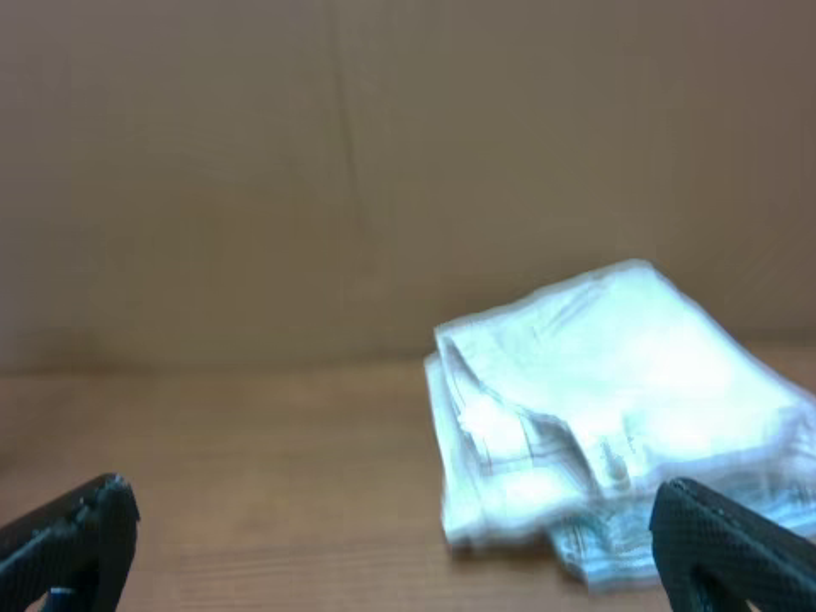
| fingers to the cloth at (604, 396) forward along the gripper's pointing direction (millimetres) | 281 |
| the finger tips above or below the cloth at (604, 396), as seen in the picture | below |
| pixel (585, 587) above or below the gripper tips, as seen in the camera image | below |
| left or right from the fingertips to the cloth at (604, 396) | right |
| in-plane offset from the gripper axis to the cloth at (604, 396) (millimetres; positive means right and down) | [159, 167] |
